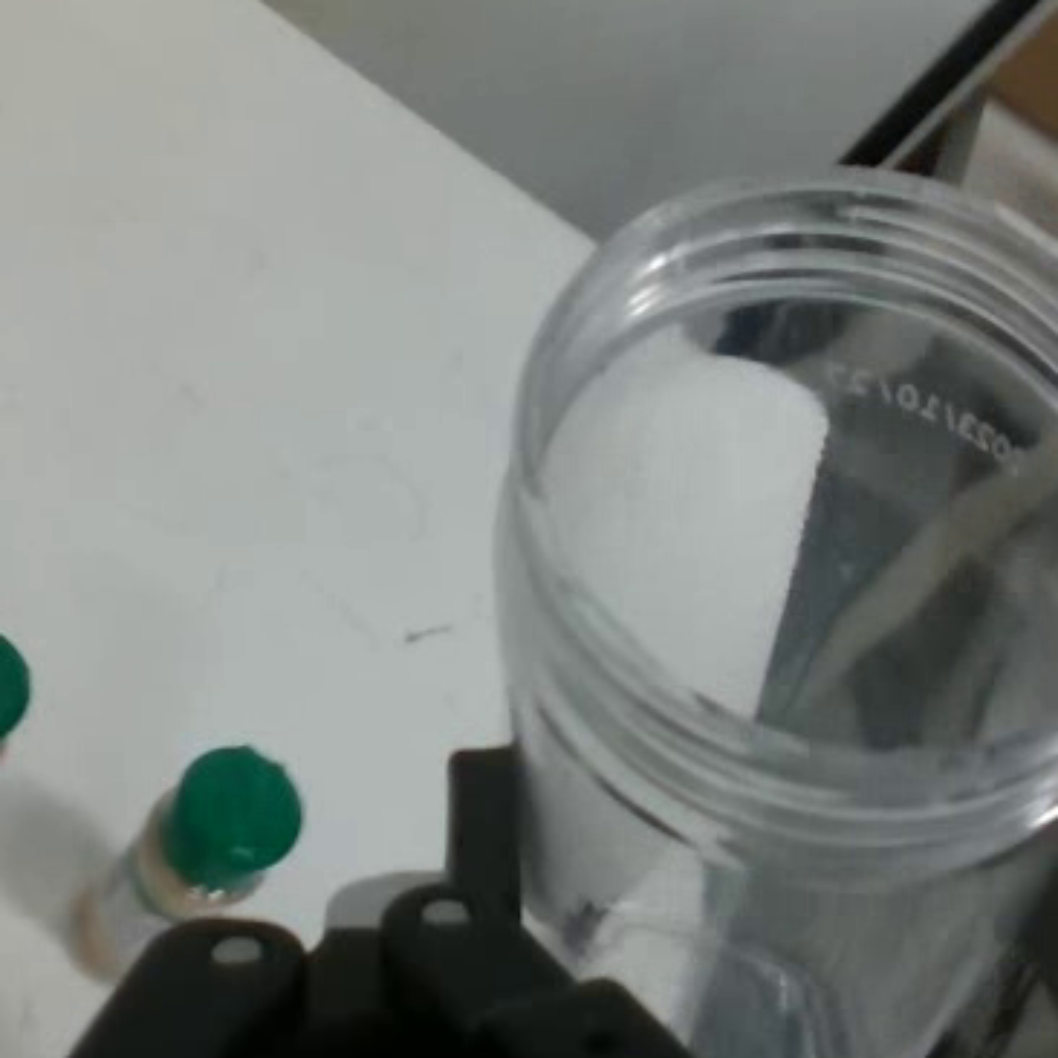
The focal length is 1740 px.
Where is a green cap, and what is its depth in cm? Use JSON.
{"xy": [232, 825], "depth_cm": 46.9}
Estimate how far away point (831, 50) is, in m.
1.083
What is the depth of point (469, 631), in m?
0.678
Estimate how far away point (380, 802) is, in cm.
62.0
